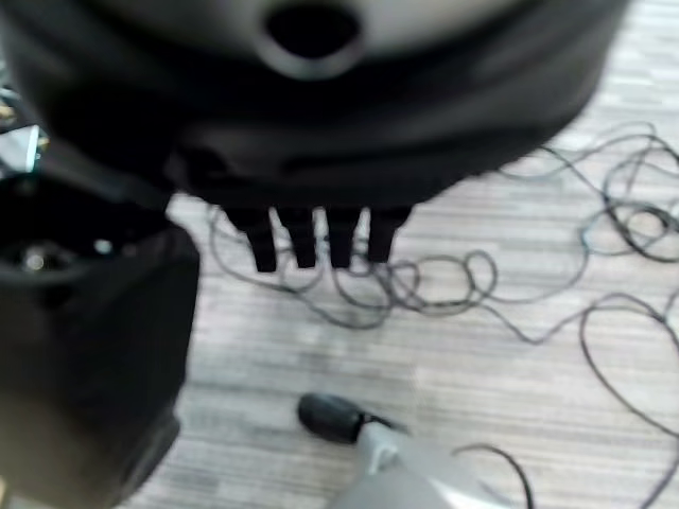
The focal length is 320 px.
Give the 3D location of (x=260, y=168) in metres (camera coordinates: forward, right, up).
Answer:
(0.055, -0.013, 0.016)

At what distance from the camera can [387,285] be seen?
0.593 meters

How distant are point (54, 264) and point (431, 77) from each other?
0.079m

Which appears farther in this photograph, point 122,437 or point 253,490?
point 253,490

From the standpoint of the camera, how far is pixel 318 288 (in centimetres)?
60.5

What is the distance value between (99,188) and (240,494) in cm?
57.9

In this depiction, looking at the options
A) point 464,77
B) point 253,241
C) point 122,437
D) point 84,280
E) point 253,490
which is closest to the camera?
point 464,77

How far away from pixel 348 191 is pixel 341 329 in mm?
530

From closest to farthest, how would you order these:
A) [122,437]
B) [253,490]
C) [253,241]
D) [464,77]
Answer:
[464,77]
[122,437]
[253,241]
[253,490]

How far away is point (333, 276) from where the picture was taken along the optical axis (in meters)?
0.611

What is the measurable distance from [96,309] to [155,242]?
22mm

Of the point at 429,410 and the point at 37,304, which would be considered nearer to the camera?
the point at 37,304

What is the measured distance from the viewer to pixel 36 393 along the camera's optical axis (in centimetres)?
6.8

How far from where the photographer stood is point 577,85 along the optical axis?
1.91 inches

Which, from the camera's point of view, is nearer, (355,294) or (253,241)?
(253,241)

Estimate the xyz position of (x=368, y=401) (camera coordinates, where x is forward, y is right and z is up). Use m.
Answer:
(0.525, 0.055, -0.226)

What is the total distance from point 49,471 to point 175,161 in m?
0.089

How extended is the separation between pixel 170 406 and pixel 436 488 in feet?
0.525

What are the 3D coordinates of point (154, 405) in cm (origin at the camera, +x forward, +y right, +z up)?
(9.4, -5.3, -4.1)

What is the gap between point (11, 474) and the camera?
0.082 meters

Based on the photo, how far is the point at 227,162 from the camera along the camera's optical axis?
5.4cm

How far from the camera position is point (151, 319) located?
84mm

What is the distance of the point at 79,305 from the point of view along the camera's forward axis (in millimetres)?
66
